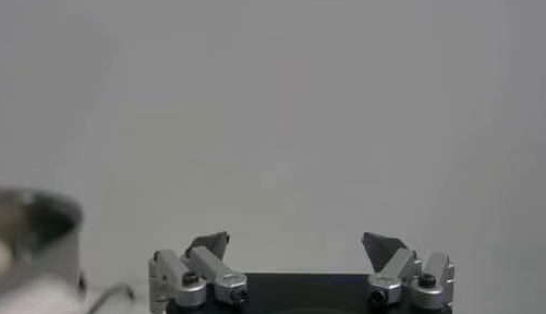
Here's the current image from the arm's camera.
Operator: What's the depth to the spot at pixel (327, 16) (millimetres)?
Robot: ~449 millimetres
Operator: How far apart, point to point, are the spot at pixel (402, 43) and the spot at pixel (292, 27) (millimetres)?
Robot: ~140 millimetres
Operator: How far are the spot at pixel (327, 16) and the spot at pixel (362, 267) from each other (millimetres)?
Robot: ~329 millimetres
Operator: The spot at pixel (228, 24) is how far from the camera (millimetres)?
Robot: ~490 millimetres
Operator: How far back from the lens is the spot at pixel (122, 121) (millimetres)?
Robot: ~571 millimetres
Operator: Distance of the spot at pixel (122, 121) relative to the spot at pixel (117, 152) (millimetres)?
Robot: ~50 millimetres
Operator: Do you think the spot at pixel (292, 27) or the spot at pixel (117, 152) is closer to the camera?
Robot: The spot at pixel (292, 27)
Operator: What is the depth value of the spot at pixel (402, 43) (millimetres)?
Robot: ~427 millimetres
